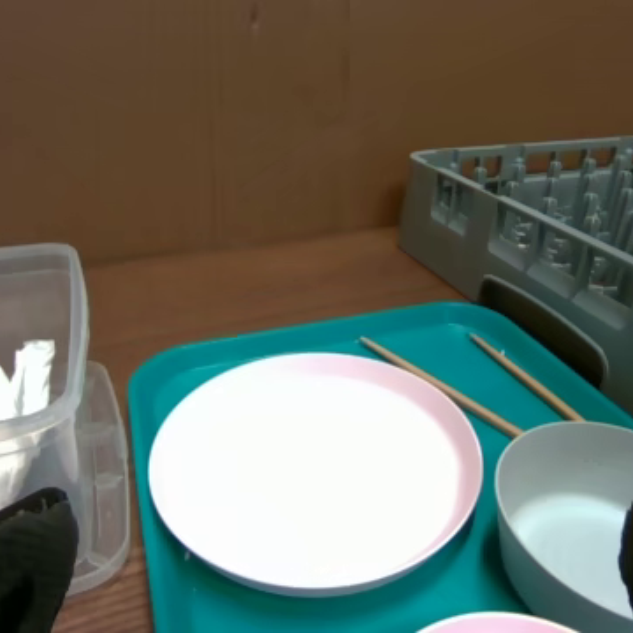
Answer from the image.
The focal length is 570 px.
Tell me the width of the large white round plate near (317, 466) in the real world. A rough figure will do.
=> 18 cm.
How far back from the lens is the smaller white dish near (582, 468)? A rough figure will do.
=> 32 cm.
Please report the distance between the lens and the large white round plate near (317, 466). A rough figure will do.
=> 34 cm.
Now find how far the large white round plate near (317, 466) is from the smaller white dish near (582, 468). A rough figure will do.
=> 15 cm.
